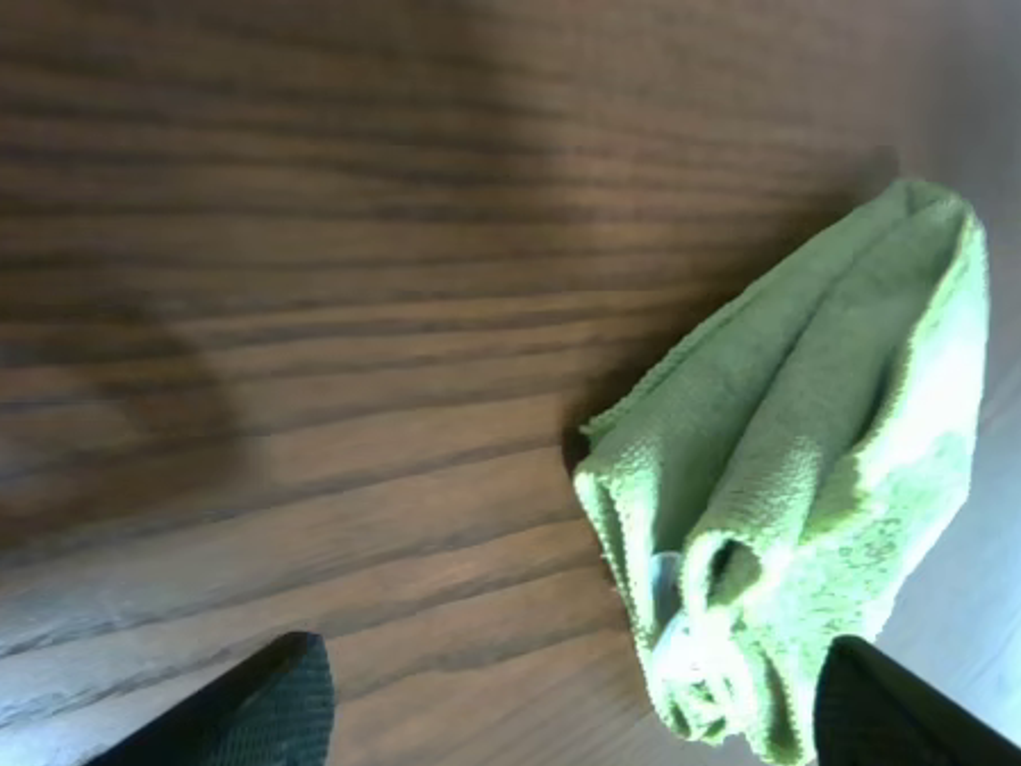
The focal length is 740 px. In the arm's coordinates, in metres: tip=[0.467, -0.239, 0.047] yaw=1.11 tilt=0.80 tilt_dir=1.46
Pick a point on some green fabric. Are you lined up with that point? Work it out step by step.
Green fabric: at (776, 464)
Spot straight below the gripper: (354, 551)
Error right in the picture ~ 0.077 m
Error up in the picture ~ 0.010 m
Picture right, in the arm's axes = (cos(yaw), sin(yaw)) = (cos(1.11), sin(1.11)) = (0.445, 0.896)
Picture up, in the arm's axes = (-sin(yaw), cos(yaw)) = (-0.896, 0.445)
Move = error right * picture right + error up * picture up = 0.077 * (0.445, 0.896) + 0.010 * (-0.896, 0.445) = (0.025, 0.073) m
Target = tip + move = (0.467, -0.239) + (0.025, 0.073) = (0.492, -0.166) m
Length of the move = sqrt(0.025**2 + 0.073**2) = 0.077 m
Lined up (within 0.02 m)? 0.077 >= 0.02, so no
